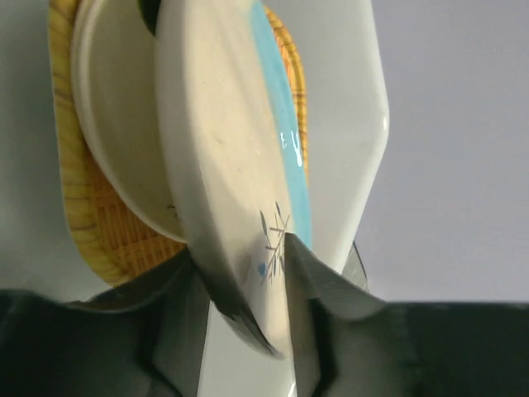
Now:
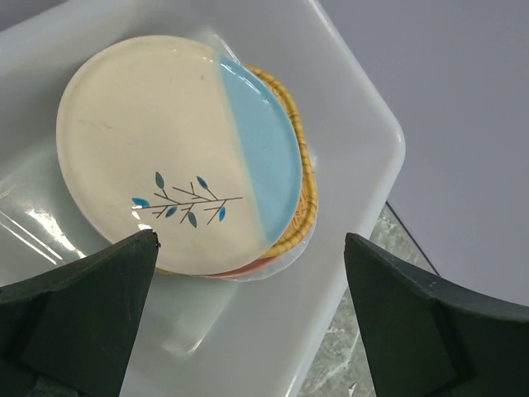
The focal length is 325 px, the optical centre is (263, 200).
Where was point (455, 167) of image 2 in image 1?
[411, 153]
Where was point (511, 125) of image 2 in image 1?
[480, 128]
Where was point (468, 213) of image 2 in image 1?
[403, 195]
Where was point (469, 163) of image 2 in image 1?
[426, 153]
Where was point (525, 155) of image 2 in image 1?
[478, 157]
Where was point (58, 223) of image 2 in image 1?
out of view
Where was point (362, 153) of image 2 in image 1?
[339, 129]
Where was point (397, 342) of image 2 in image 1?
on the gripper
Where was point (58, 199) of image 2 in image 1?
out of view
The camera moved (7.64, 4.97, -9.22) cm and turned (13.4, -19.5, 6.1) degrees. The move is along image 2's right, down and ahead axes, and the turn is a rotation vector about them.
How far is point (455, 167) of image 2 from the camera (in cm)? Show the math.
In image 1: (411, 153)
Lens distortion: small
Without the rotation = (411, 153) rotated by (-13.4, 19.5, -6.1) degrees = (569, 202)
Shift in x = 569 − 455 = 114 px
Pixels from centre = 569 − 263 = 306 px
Depth = (focal length × move right − pixels from centre × move ahead) / shift = (325 × 7.64 − 306 × (-9.22)) / 114 = (2483 − (-2821.32)) / 114 = 5304.32 / 114 = 46.5 cm
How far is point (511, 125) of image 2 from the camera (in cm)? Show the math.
In image 1: (480, 128)
Lens distortion: small
Without the rotation = (480, 128) rotated by (-13.4, 19.5, -6.1) degrees = (672, 157)
Shift in x = 672 − 511 = 161 px
Pixels from centre = 672 − 263 = 409 px
Depth = (focal length × move right − pixels from centre × move ahead) / shift = (325 × 7.64 − 409 × (-9.22)) / 161 = (2483 − (-3770.98)) / 161 = 6253.98 / 161 = 38.8 cm
